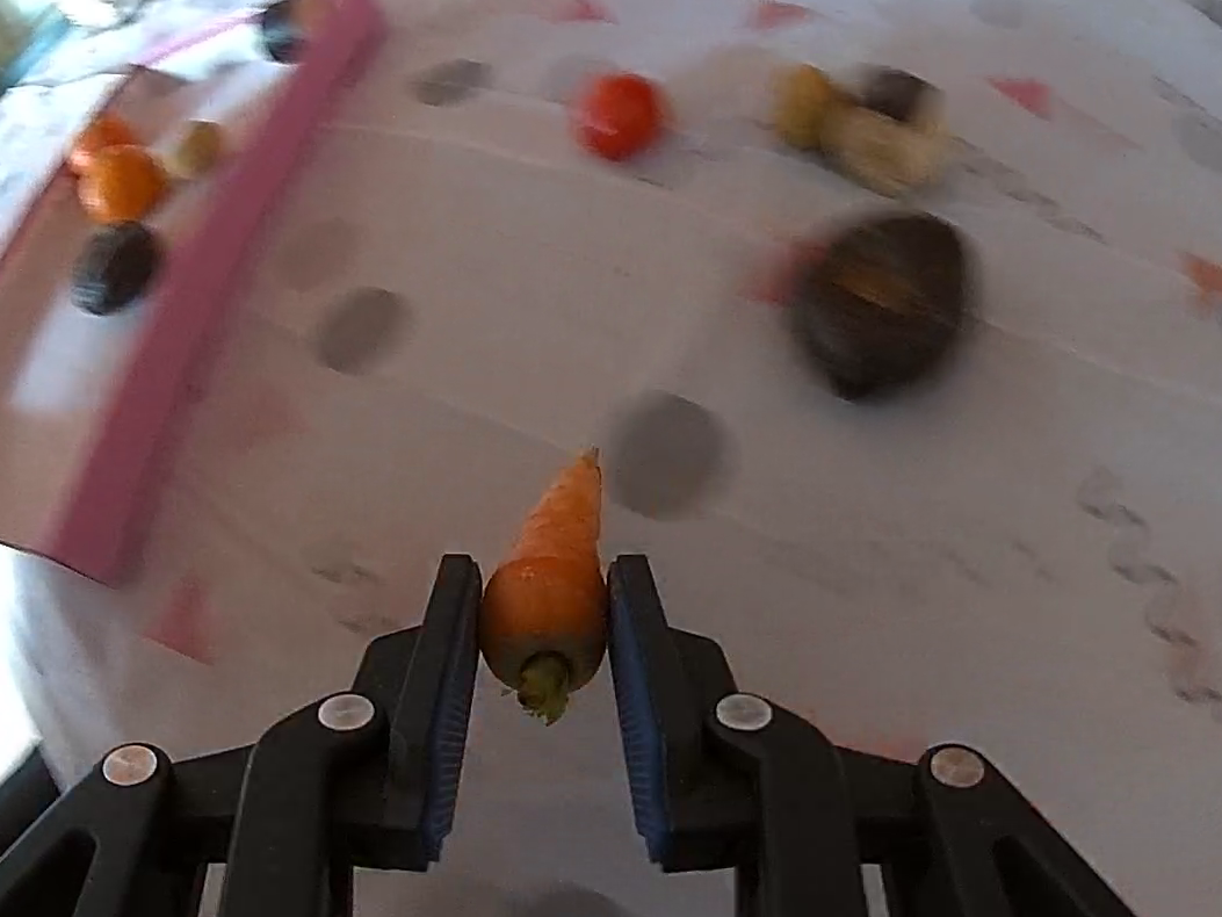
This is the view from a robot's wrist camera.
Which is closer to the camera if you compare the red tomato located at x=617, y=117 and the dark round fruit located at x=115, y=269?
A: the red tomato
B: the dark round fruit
A
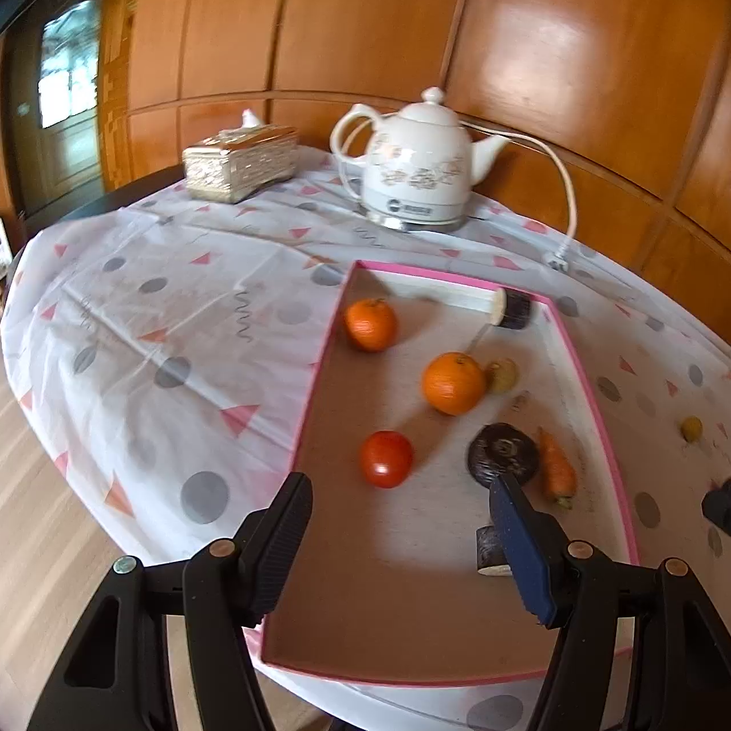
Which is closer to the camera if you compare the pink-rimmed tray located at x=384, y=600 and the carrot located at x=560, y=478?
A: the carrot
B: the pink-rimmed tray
B
